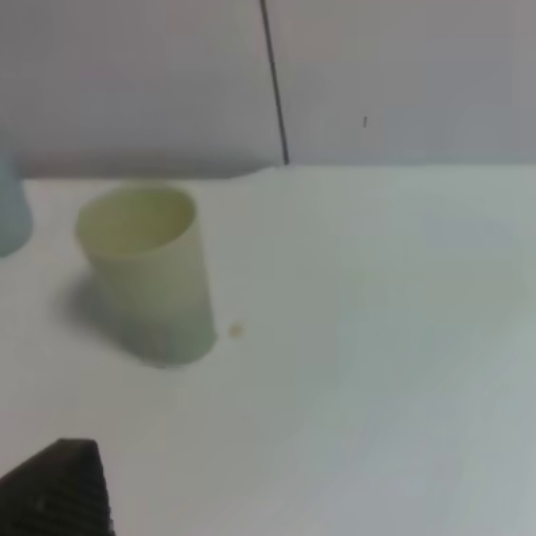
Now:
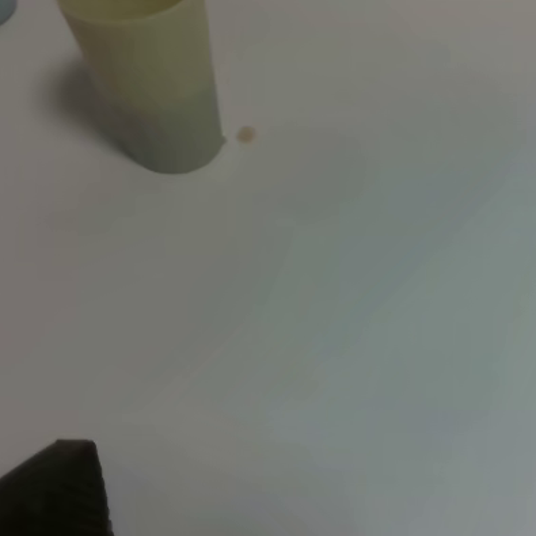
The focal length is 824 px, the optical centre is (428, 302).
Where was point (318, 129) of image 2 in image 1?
[295, 321]
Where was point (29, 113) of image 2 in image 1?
[44, 323]
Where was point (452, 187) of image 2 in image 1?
[413, 365]
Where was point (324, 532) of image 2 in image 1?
out of view
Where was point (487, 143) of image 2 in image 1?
[442, 324]
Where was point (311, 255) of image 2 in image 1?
[292, 433]
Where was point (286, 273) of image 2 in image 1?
[271, 451]
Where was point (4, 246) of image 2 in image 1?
[23, 442]
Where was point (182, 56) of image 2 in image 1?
[181, 275]
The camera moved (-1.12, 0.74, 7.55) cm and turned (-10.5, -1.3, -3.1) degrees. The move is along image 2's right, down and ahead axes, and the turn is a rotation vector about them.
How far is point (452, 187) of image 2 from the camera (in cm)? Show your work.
In image 1: (413, 365)
Lens distortion: small
With the camera's turn undone = (413, 365) rotated by (10.5, 1.3, 3.1) degrees = (432, 213)
Parallax in y = 213 - 187 = 26 px
Pixels from centre = 213 - 302 = -89 px
Depth = (focal length · move down - pixels from centre · move ahead) / parallax = (824 · 0.74 - (-89) · 7.55) / 26 = (609.76 - (-671.95)) / 26 = 1281.71 / 26 = 49.3 cm
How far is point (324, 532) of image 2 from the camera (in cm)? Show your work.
In image 1: out of view, so can't triangulate
Depth ≈ 36.1 cm
